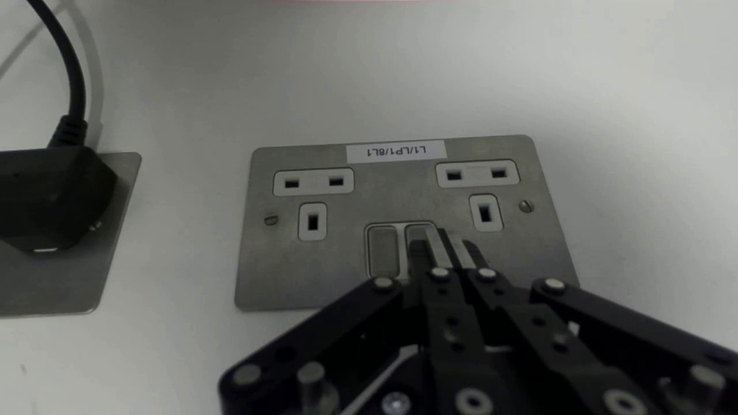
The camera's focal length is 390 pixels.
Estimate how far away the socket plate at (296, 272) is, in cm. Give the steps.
Actual span ≈ 14.7 cm
Edges: (242, 229), (556, 214)
Span in pixels = √((556 - 242)² + (229 - 214)²) = 314 px
Depth = focal length × actual span / span in pixels = 390 × 14.7 / 314 = 18.3 cm
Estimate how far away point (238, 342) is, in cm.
16.2
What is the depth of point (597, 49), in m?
0.240
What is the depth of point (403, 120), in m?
0.217
